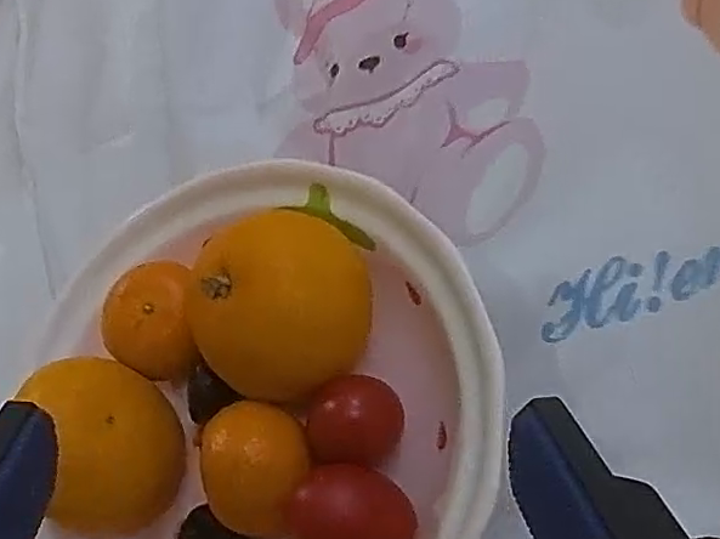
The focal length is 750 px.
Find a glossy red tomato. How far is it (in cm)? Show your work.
Location: (356, 419)
Edges: (306, 420), (403, 420)
Size in pixels = 403 - 306 = 97 px
Real size ~ 2.9 cm
Depth = focal length * real size / size in pixels = 750 * 2.9 / 97 = 22.4 cm
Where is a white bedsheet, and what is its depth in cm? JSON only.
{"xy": [11, 52], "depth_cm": 41.1}
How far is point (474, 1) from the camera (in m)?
0.26
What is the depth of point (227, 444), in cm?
21.8
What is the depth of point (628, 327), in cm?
19.1
